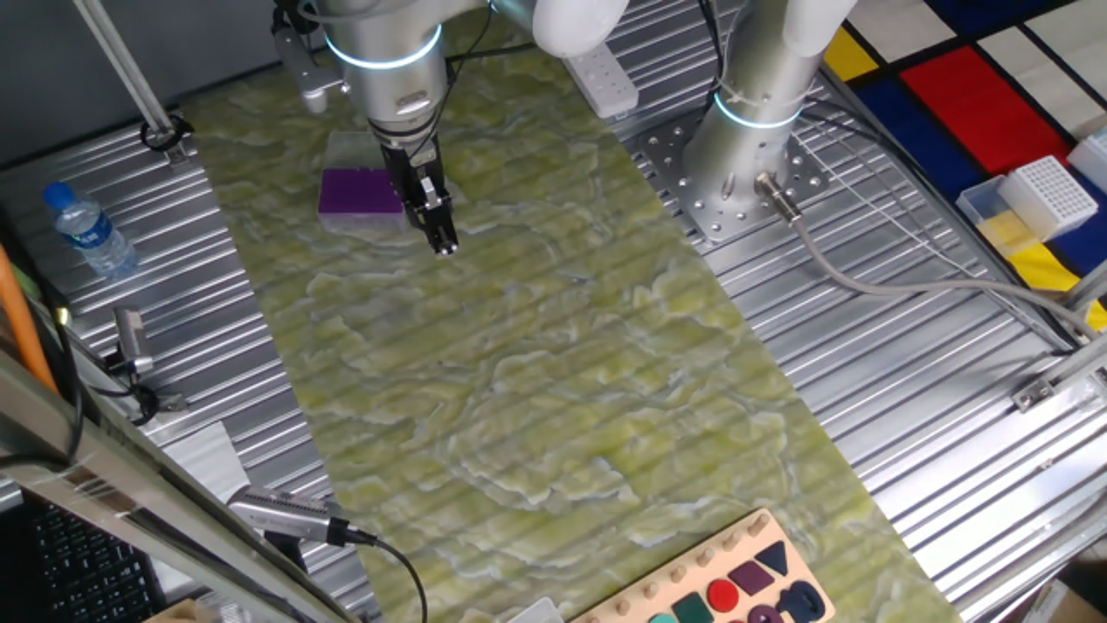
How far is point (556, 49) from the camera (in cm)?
64.5
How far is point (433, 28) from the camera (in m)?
0.69
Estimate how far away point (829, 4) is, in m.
0.89
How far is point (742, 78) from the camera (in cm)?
102.6
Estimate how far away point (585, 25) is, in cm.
63.5
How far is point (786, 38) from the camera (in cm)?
94.2
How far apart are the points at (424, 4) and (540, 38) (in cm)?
10.1
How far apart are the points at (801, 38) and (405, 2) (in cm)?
51.5
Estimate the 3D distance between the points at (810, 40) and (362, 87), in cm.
54.3
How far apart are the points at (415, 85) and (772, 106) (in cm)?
53.1
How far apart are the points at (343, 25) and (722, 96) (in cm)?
59.4
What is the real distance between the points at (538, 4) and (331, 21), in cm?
17.5
